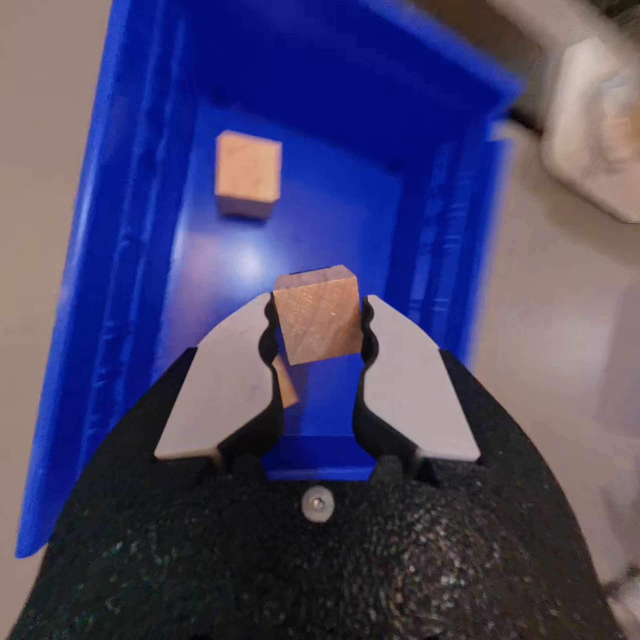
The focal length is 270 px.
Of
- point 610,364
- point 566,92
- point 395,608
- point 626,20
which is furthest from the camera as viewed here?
point 626,20

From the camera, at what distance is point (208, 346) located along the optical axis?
92mm

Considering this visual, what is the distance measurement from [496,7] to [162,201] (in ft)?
1.350

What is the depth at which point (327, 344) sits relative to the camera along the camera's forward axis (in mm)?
131

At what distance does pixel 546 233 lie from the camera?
33.7 centimetres

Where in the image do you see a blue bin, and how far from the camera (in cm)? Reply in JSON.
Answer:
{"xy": [114, 277], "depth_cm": 13.1}

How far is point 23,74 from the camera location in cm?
17.4

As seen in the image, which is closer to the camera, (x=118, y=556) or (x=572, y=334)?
(x=118, y=556)

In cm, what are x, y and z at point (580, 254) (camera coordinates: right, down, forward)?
(34.9, -8.8, 36.0)

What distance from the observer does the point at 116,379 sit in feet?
0.494

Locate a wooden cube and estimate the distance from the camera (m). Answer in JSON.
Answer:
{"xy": [318, 322], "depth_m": 0.126}

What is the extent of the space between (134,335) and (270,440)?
13.3 cm

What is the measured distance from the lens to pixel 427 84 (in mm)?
175

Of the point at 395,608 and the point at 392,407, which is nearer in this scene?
the point at 395,608

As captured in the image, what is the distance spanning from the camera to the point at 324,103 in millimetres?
200

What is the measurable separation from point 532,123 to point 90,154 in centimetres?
44.1

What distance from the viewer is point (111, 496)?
54 millimetres

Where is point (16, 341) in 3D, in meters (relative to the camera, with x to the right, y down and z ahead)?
(-0.203, 0.015, 0.179)

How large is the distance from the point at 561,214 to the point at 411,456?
1.430 ft
